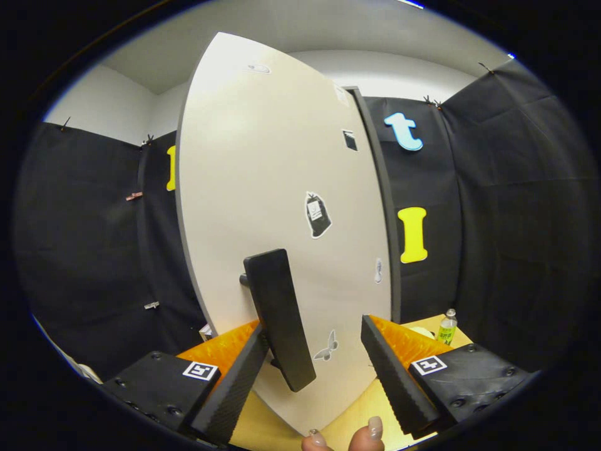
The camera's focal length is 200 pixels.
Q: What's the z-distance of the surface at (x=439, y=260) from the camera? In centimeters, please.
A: roughly 85 centimeters
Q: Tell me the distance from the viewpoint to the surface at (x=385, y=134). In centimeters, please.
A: roughly 87 centimeters
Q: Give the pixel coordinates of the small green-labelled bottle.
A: (x=447, y=326)
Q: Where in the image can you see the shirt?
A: not found
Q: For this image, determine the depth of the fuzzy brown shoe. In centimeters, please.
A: fuzzy brown shoe not visible
